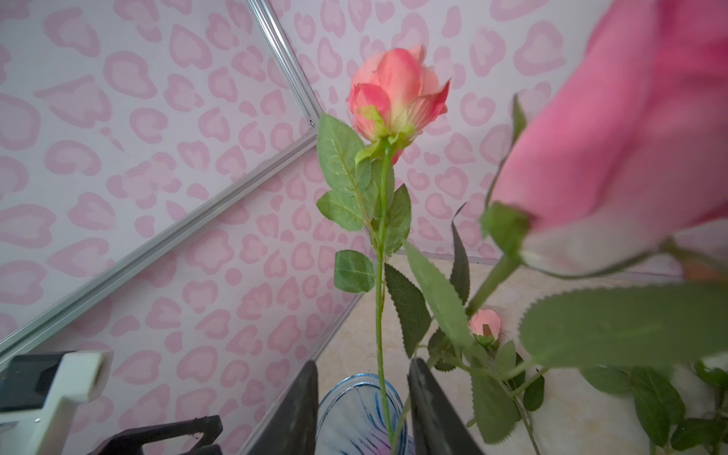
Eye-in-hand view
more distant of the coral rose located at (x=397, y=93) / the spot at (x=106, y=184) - The spot at (x=106, y=184).
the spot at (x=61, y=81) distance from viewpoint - 15.3 inches.
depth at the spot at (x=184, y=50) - 19.3 inches.
